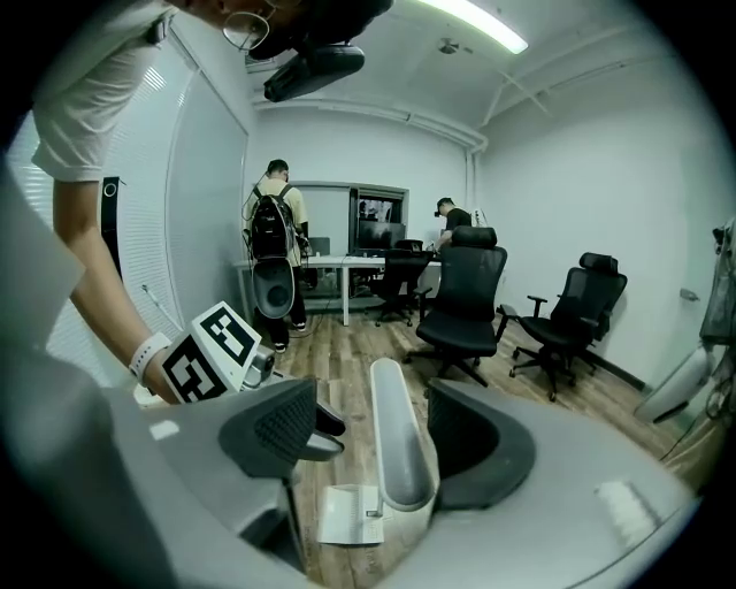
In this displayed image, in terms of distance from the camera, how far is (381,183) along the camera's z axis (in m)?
2.247

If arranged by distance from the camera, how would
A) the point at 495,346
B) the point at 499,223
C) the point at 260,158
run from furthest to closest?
the point at 499,223 > the point at 260,158 > the point at 495,346

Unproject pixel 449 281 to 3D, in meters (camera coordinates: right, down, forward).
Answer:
(0.646, -0.118, 1.326)

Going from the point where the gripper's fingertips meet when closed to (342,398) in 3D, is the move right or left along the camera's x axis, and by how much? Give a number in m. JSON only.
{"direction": "left", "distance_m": 0.164}

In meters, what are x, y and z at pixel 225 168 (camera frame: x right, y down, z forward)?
(-1.427, -1.277, 1.215)

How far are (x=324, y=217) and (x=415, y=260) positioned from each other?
1.496 metres

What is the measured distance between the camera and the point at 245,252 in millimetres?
1882

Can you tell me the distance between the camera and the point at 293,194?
1.248 meters

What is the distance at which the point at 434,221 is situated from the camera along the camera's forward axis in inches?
100.77

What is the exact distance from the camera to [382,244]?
2233 millimetres

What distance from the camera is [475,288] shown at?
120.7 centimetres

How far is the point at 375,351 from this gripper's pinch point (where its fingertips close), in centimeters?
153.1

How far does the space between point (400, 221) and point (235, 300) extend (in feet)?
8.383

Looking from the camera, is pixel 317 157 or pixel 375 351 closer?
pixel 375 351

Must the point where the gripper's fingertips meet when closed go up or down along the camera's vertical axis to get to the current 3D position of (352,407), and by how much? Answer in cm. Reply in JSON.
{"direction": "down", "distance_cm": 63.2}

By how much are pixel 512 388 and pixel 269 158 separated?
3612 millimetres

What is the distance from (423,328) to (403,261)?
79.3 centimetres

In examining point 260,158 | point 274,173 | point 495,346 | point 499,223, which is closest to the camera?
point 495,346

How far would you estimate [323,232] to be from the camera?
2404 millimetres

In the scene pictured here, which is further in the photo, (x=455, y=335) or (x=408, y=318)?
(x=408, y=318)

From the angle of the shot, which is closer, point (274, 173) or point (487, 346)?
point (487, 346)

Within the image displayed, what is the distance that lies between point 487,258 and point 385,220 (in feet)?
6.039

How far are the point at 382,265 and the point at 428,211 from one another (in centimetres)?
142.1

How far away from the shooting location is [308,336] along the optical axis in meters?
1.757

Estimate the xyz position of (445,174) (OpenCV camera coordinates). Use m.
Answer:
(1.262, -1.998, 2.385)

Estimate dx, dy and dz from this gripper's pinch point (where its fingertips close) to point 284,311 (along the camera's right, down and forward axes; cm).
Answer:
(-64.2, 6.5, 116.4)

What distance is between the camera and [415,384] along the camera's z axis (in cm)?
115.0
